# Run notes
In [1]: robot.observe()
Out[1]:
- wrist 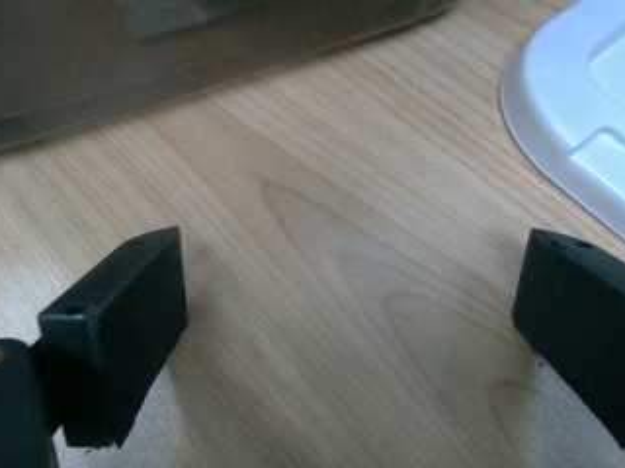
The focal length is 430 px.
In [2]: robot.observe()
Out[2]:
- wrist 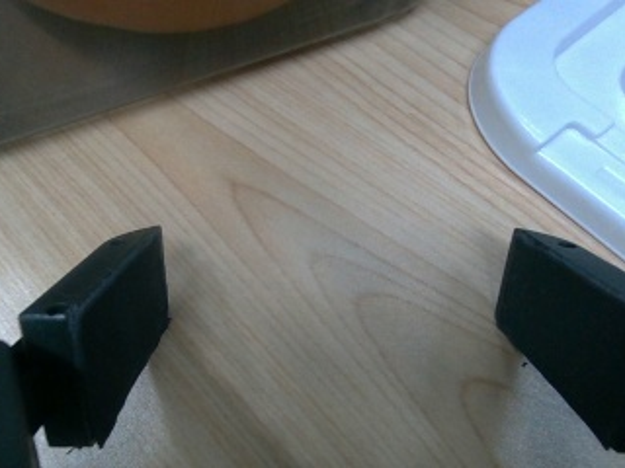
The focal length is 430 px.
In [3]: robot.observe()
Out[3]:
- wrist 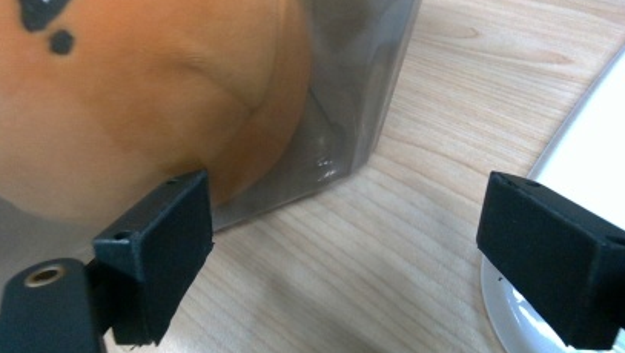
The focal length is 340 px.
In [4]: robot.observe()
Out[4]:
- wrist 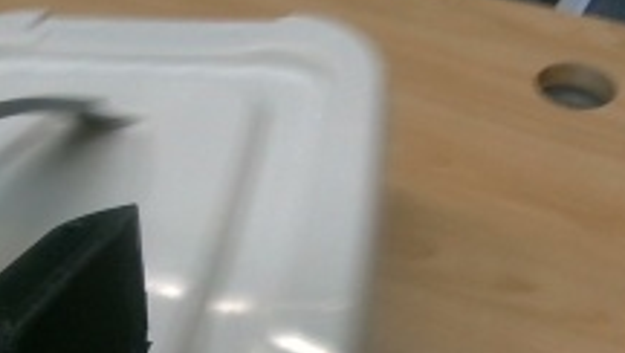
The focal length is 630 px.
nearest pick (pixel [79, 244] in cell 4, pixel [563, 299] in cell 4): pixel [79, 244] in cell 4
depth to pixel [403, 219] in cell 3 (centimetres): 13.8
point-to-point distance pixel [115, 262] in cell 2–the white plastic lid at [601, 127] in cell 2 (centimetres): 12.4
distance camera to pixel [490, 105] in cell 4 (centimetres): 39.0
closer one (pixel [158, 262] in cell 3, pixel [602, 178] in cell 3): pixel [158, 262] in cell 3
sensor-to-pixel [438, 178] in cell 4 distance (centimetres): 34.8
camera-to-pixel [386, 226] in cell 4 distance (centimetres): 32.5
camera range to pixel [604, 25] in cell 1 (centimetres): 13.3
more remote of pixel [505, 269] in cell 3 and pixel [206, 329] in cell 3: pixel [206, 329] in cell 3
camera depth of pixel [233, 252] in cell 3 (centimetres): 13.5
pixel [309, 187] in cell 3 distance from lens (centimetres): 14.5
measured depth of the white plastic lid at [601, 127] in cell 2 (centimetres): 11.7
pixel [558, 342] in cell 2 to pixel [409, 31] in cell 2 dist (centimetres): 11.7
